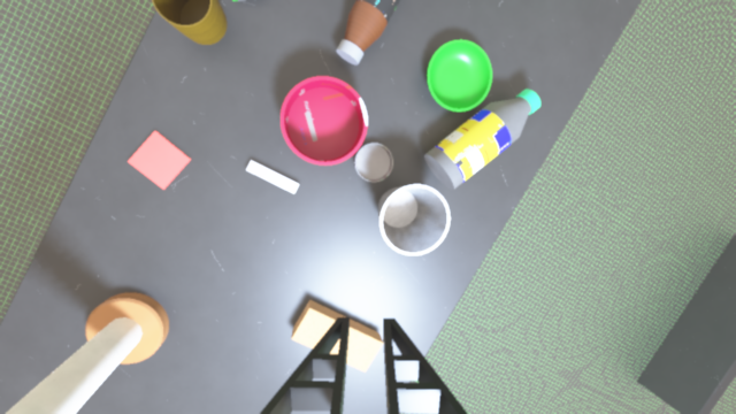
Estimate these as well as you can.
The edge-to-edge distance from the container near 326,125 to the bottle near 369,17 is 3.3 centimetres.
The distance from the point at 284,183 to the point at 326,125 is 9.1 centimetres.
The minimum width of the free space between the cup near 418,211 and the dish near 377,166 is 1.7 centimetres.
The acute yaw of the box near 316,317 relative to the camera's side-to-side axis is 31°.
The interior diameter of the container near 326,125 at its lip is 9.1 centimetres.
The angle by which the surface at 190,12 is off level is 0°.
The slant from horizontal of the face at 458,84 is 0°.
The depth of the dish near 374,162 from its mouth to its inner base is 0.8 centimetres.
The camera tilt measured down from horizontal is 77°.
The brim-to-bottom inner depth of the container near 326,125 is 4.4 centimetres.
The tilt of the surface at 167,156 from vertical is 90°.
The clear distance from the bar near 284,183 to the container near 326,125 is 3.4 centimetres.
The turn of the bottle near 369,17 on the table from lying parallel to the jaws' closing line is 61°.
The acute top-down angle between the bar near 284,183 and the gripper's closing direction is 27°.
